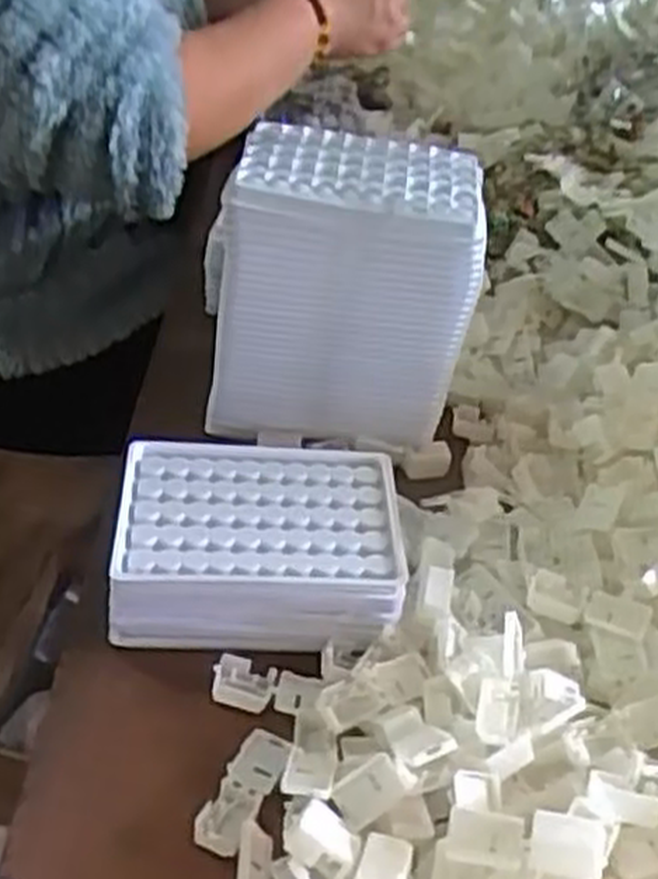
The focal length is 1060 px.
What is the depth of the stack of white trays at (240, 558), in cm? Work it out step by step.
Edges: (109, 560), (408, 562)
True size: about 14.2 cm
Apparent size = sqrt((408 - 109)^2 + (562 - 560)^2) = 299 px
Depth = focal length * true size / apparent size = 1060 * 14.2 / 299 = 50.3 cm
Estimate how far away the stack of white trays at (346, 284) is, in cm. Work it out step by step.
Edges: (344, 131), (344, 439)
True size: about 16.7 cm
Apparent size = 439 - 131 = 308 px
Depth = focal length * true size / apparent size = 1060 * 16.7 / 308 = 57.5 cm
